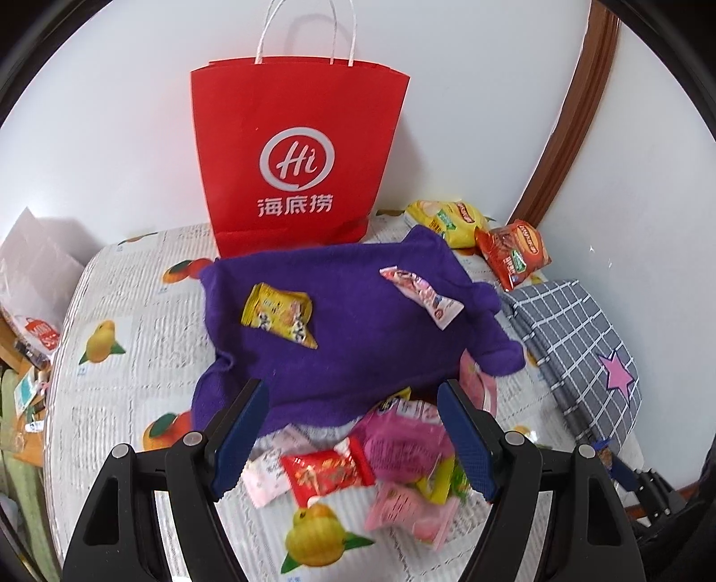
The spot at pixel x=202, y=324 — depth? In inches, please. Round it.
Roughly 12 inches

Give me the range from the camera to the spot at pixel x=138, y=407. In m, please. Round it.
Roughly 0.22 meters

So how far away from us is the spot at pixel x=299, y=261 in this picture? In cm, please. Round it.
Roughly 35 centimeters

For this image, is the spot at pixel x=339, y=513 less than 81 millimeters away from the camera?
No

